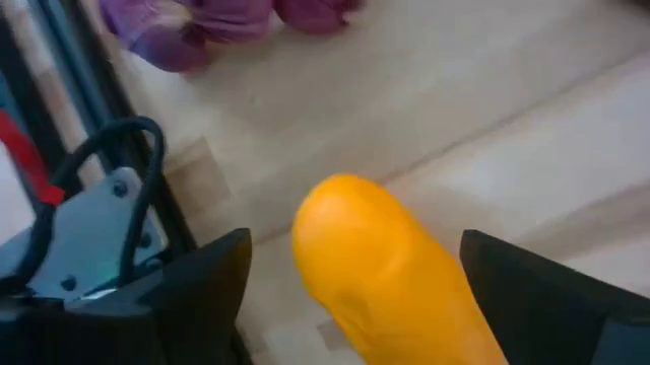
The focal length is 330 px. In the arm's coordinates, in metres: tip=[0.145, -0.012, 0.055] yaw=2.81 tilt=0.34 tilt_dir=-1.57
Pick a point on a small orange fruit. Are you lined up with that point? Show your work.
Small orange fruit: at (391, 269)
Spot straight below the gripper: (360, 229)
Gap right in the picture ≈ 0.013 m
Gap up in the picture ≈ -0.016 m
Picture right, in the arm's axes = (cos(yaw), sin(yaw)) = (cos(2.81), sin(2.81)) = (-0.946, 0.326)
Picture up, in the arm's axes = (-sin(yaw), cos(yaw)) = (-0.326, -0.946)
Move = gap right × picture right + gap up × picture up = 0.013 × (-0.946, 0.326) + (-0.016) × (-0.326, -0.946) = (-0.007, 0.019) m
Target = tip + move = (0.145, -0.012) + (-0.007, 0.019) = (0.138, 0.007) m
Length of the move = √((-0.007)² + 0.019²) = 0.02025 m
Lined up (within 0.02 m)? 0.02025 ≥ 0.02, so no
